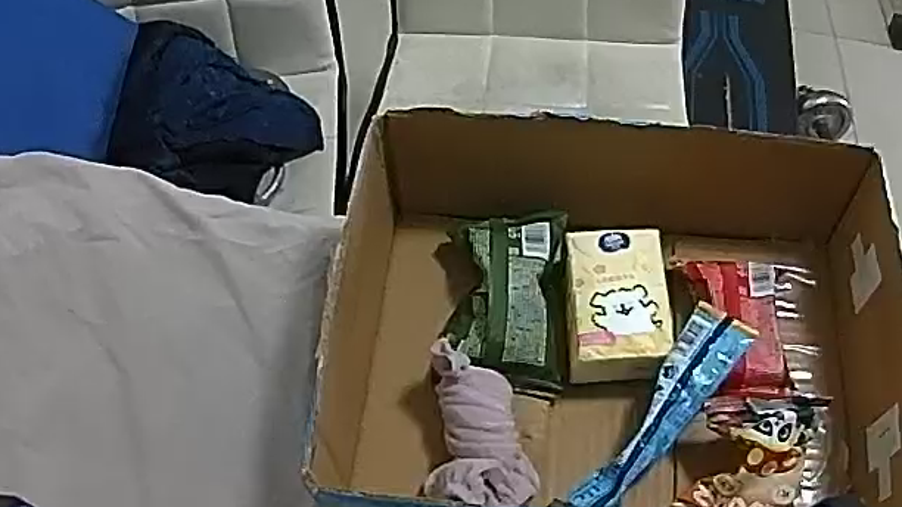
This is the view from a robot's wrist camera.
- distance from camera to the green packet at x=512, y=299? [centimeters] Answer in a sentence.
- The estimated depth of the green packet at x=512, y=299 from the camera is 56.5 cm.
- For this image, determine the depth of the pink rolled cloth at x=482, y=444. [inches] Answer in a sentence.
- Relative to the camera, the pink rolled cloth at x=482, y=444 sits at a depth of 20.2 in.
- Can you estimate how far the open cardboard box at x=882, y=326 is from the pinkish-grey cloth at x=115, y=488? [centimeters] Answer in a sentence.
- The straight-line distance between the pinkish-grey cloth at x=115, y=488 and the open cardboard box at x=882, y=326 is 48.4 cm.
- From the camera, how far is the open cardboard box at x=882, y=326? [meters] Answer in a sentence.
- The depth of the open cardboard box at x=882, y=326 is 0.502 m.
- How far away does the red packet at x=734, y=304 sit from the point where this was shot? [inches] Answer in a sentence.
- The range from the camera to the red packet at x=734, y=304 is 21.9 in.
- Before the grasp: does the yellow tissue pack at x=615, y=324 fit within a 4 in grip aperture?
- Yep
